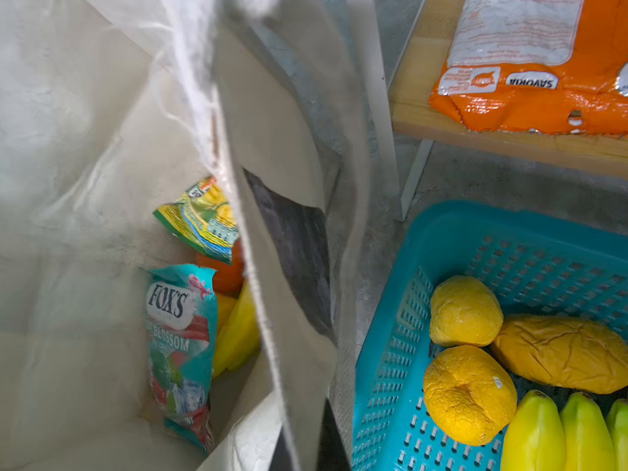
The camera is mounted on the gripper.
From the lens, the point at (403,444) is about twenty-seven centimetres away.
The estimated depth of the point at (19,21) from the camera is seventeen centimetres.
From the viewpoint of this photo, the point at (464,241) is twenty-three centimetres away.
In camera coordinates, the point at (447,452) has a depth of twenty-six centimetres.
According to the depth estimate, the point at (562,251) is twenty centimetres from the camera.
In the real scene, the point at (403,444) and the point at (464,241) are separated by eighteen centimetres, point to point.
